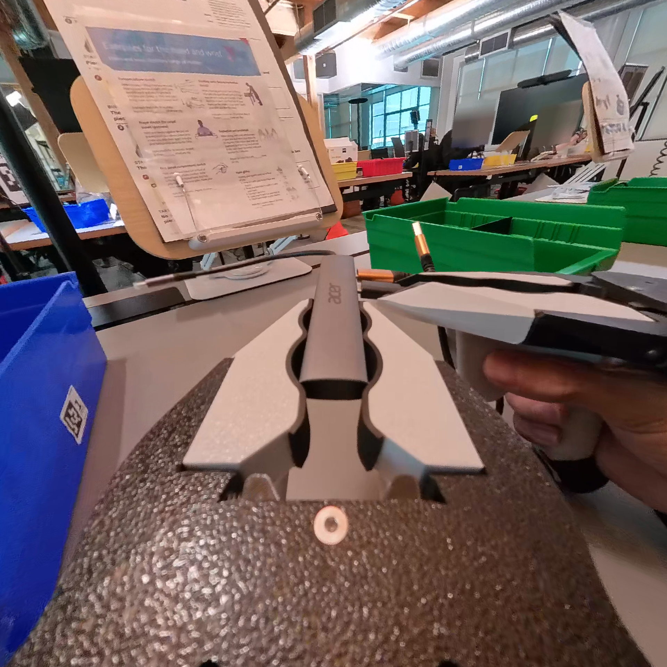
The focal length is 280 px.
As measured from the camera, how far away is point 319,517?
51mm

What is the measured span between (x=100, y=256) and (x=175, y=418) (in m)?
1.857

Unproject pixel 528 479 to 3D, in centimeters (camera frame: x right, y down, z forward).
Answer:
(4.3, 3.2, 6.1)

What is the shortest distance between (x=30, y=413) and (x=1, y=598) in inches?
3.45

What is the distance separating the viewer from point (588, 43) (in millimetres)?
894

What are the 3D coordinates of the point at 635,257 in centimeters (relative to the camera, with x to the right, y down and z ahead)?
(52.6, -13.2, 48.8)

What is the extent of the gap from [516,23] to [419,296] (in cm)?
777.6

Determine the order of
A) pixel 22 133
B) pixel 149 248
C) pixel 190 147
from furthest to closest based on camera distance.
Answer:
pixel 22 133, pixel 190 147, pixel 149 248

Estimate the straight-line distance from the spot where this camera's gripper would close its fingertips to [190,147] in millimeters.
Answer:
392

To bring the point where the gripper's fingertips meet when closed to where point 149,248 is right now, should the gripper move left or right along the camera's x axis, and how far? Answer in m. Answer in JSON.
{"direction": "left", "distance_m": 0.236}

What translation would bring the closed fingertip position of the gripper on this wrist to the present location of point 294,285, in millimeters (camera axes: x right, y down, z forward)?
(-69, -71, 341)

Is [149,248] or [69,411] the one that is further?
[149,248]

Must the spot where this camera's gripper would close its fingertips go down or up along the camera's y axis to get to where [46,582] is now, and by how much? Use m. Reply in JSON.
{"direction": "down", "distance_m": 0.140}

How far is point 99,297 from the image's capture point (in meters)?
0.507

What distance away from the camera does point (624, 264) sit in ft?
1.509

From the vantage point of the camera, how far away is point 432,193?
3259mm

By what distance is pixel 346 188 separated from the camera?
231.2 cm

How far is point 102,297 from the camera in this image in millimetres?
507

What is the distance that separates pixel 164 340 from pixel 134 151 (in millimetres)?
241

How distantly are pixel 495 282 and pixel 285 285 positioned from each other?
39.4 centimetres

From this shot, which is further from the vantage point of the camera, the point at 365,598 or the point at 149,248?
the point at 149,248

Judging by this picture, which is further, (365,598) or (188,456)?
(188,456)

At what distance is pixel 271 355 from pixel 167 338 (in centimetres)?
33.1

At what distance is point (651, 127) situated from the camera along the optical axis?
4121 mm

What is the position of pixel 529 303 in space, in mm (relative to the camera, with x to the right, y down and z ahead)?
(80, -12, 114)

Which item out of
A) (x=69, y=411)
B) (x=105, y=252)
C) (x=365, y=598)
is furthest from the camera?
(x=105, y=252)

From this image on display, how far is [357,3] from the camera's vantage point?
379.0 cm
